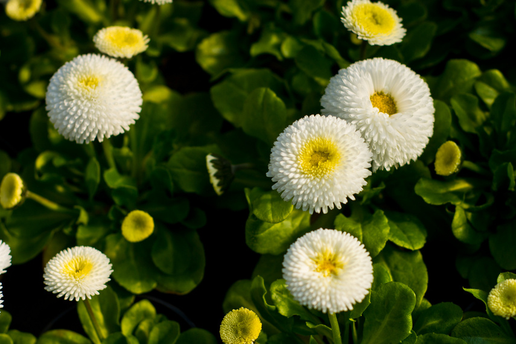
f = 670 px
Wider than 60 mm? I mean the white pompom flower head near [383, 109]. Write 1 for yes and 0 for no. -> 0
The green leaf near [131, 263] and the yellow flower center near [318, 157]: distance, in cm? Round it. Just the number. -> 10
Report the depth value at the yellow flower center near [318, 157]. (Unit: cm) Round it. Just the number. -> 22
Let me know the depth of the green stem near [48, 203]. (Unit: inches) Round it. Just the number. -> 11
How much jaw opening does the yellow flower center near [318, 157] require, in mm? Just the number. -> 13
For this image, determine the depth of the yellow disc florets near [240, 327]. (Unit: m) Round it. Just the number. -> 0.22
